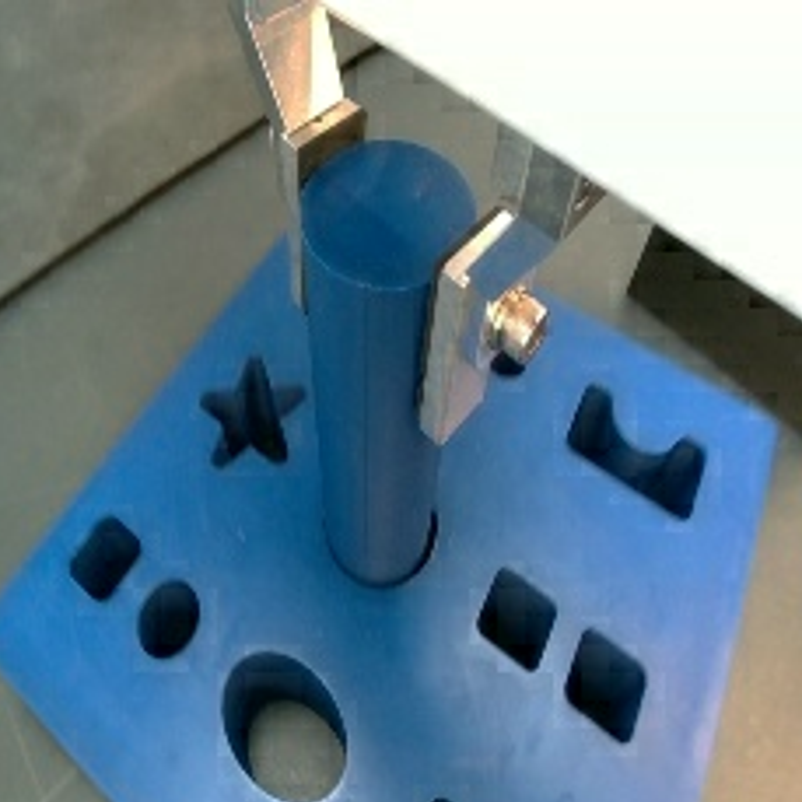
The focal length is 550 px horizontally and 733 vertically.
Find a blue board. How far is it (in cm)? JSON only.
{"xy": [569, 779], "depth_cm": 17.1}
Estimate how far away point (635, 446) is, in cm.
22.2
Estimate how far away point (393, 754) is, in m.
0.17
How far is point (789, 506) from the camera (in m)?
0.26
